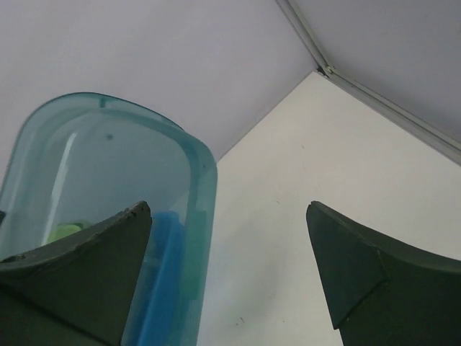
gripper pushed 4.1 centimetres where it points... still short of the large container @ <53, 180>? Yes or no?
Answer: Yes.
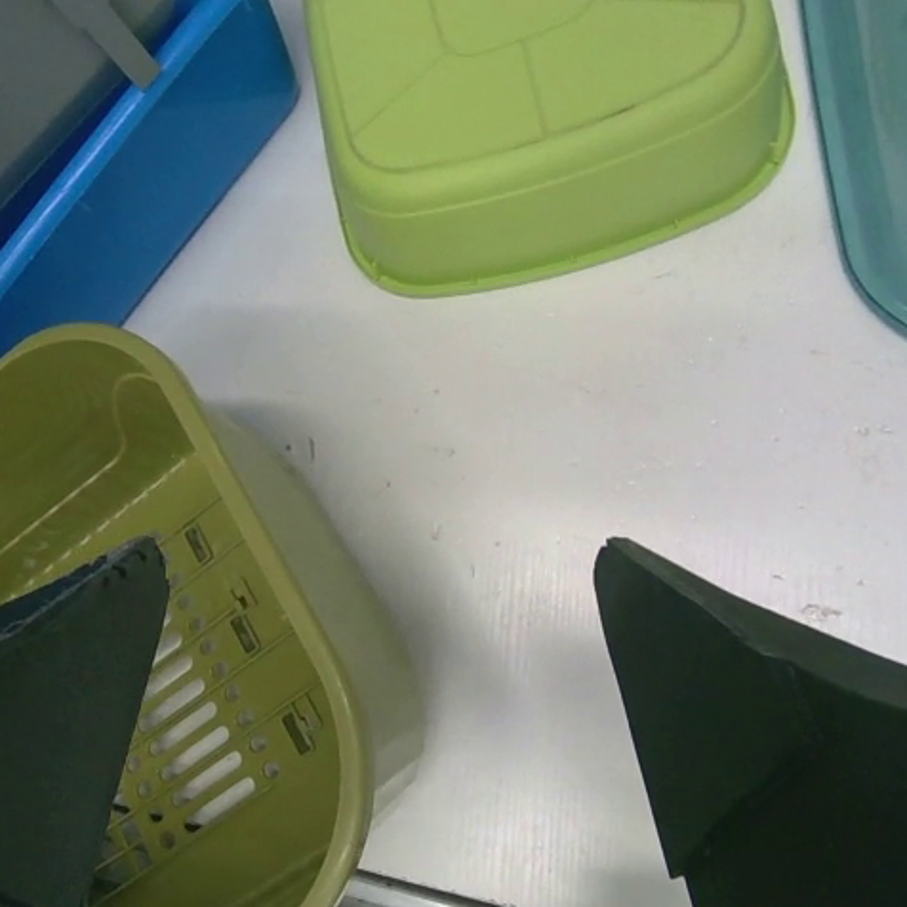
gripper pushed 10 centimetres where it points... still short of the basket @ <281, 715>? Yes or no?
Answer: No.
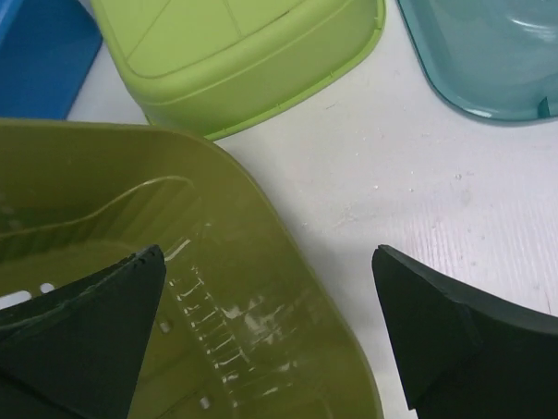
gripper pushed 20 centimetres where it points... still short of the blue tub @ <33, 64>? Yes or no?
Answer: Yes.
